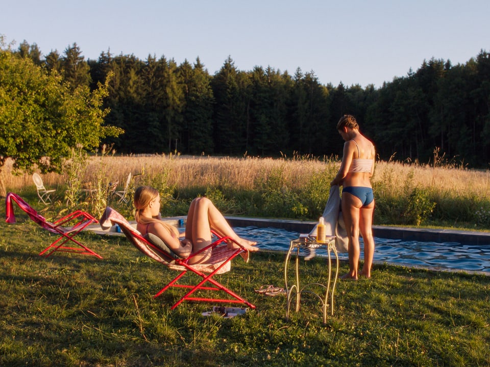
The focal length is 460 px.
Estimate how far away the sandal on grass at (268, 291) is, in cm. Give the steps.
Edge pixels: (254, 289), (285, 293)
True size ≈ 27.6 cm
Size in the image = √((285 − 254)² + (293 − 289)²) = 31 px
Distance from the camera = focal length × true size / size in the image = 460 × 27.6 / 31 = 409.5 cm
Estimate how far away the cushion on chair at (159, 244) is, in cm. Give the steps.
Edge pixels: (145, 233), (179, 258)
True size ≈ 34.8 cm
Size in the image = √((179 − 145)² + (258 − 233)²) = 42 px
Distance from the camera = focal length × true size / size in the image = 460 × 34.8 / 42 = 381.1 cm
